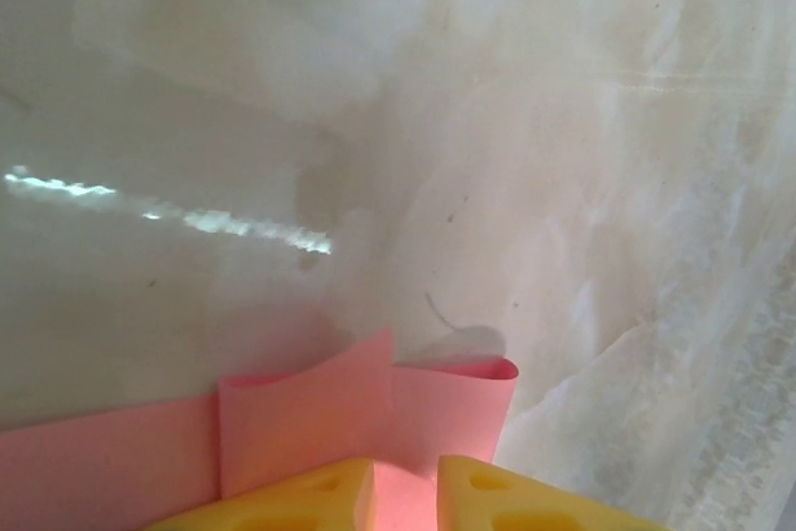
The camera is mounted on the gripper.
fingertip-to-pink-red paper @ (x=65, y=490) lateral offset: Left 3.8 cm.
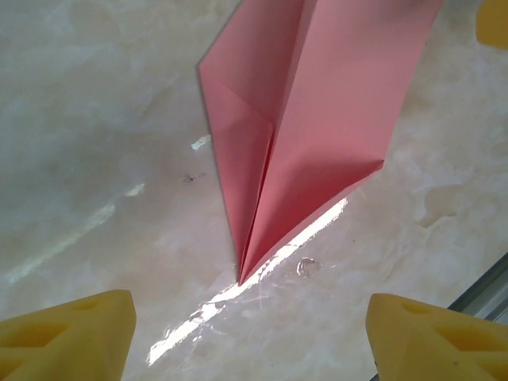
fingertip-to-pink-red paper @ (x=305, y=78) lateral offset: Right 3.4 cm.
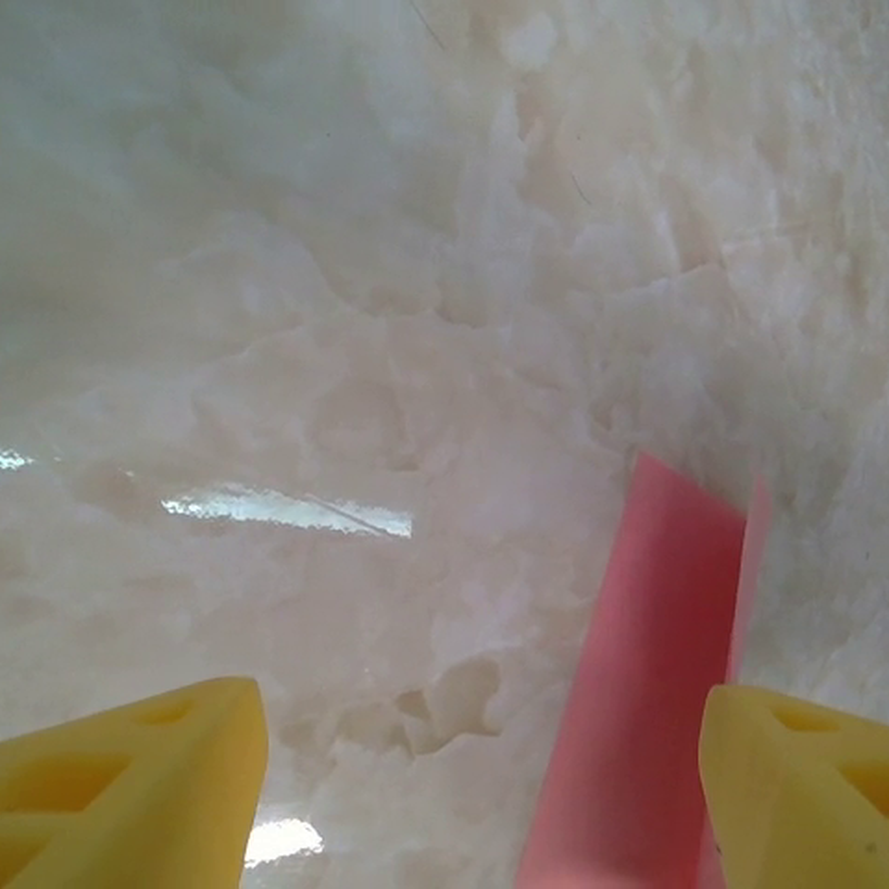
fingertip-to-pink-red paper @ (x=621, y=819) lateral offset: Right 5.5 cm.
